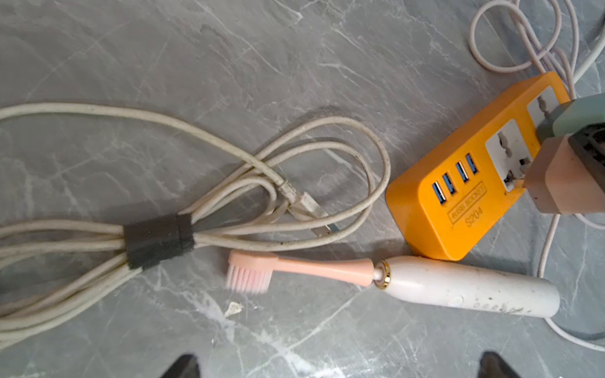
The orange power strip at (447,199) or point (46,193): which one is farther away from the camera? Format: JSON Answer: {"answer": "orange power strip at (447,199)"}
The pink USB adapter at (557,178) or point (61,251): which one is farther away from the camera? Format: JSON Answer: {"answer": "pink USB adapter at (557,178)"}
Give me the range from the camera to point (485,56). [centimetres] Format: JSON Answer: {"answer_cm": 27.5}
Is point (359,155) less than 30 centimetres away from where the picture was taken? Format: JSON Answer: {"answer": true}
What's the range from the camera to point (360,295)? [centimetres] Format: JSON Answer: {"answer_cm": 22.3}
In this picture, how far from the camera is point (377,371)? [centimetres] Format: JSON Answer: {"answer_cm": 22.3}
